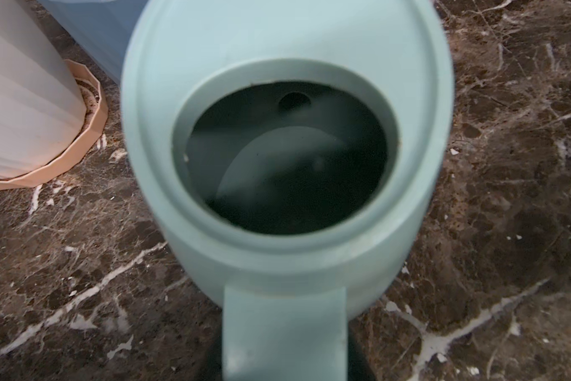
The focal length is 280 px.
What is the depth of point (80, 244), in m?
0.226
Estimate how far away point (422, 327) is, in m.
0.194
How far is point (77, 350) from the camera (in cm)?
19.2
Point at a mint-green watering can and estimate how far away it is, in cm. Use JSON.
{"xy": [271, 23], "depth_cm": 7.7}
